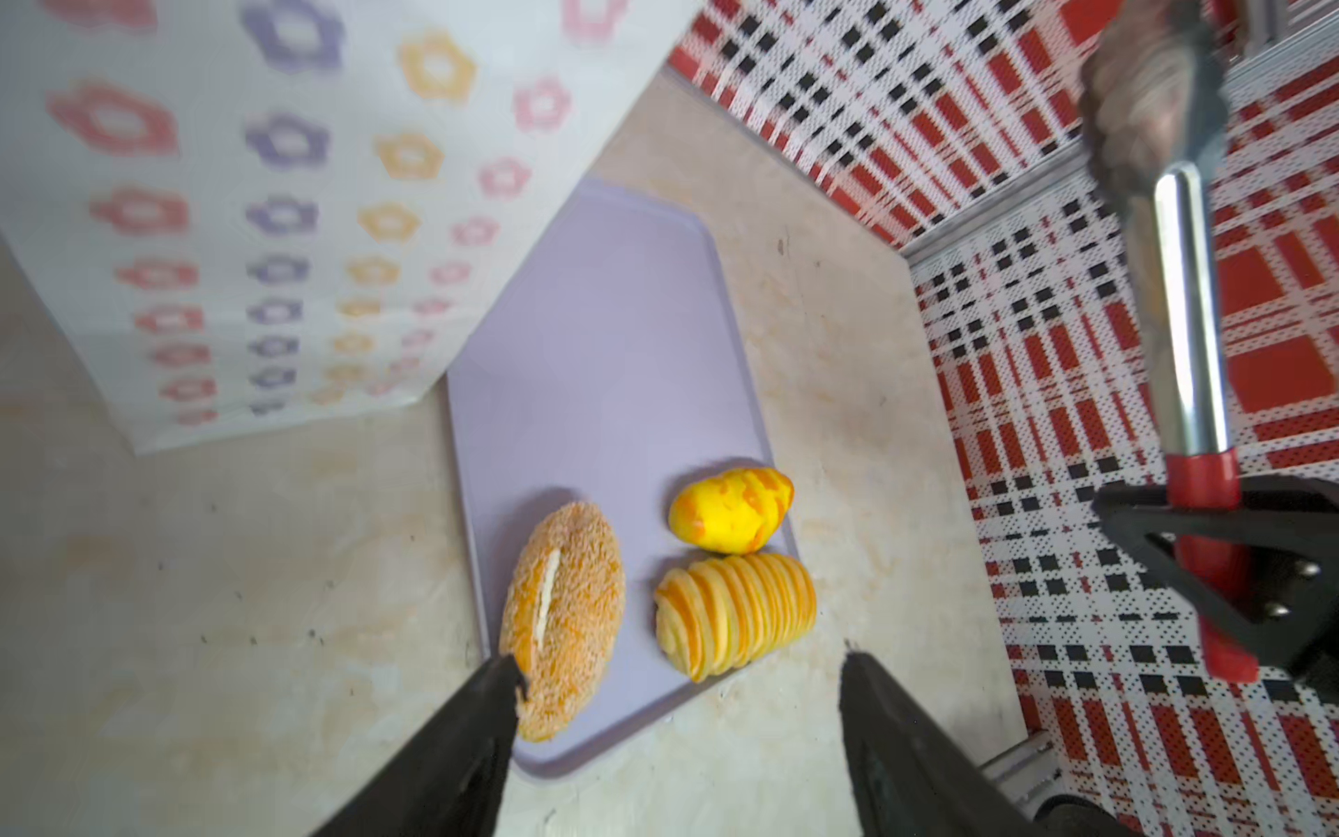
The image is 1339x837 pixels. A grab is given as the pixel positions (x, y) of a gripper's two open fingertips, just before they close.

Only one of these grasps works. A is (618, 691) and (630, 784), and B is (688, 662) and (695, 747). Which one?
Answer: A

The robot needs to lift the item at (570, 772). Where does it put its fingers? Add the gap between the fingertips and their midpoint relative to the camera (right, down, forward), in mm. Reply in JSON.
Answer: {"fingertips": [[623, 709], [630, 762]], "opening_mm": 27, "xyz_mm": [-32, 181, 283]}

